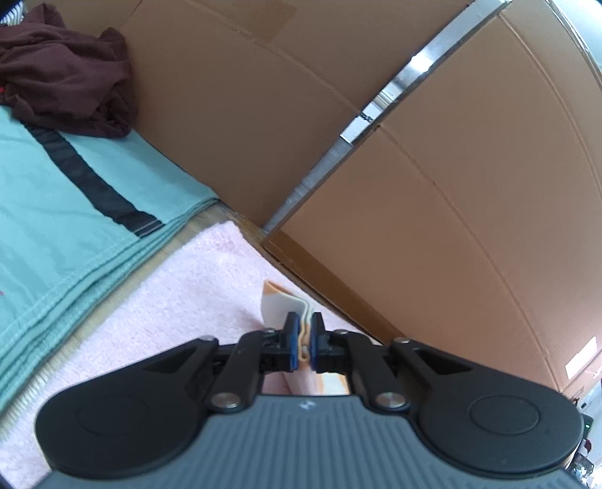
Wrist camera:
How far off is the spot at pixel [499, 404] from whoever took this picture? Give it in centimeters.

4.9

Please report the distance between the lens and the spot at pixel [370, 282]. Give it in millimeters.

306

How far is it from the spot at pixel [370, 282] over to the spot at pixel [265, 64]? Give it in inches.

10.5

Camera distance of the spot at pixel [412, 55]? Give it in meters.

0.234

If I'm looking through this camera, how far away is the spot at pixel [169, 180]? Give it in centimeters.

28.3

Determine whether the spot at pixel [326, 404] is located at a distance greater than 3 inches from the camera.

No

